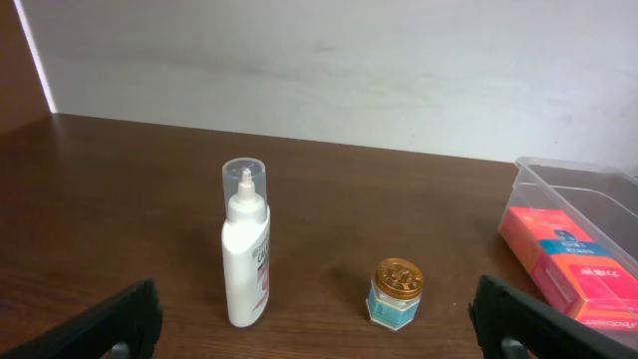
Compare the orange box at pixel [588, 287] and the small gold-lidded jar at pixel [393, 299]: which one is farther from the gripper's fingertips?
[a] the orange box
[b] the small gold-lidded jar
a
To reach the white bottle at pixel [246, 224] in this image, which way should the orange box at pixel [588, 287] go vertically?
[a] up
[b] down
a
is the white bottle at pixel [246, 224] right of my fingertips?
[a] No
[b] Yes
a
Would the gripper fingertips undershoot the white bottle at pixel [246, 224] given a forward move of 20 cm?
[a] No
[b] Yes
a
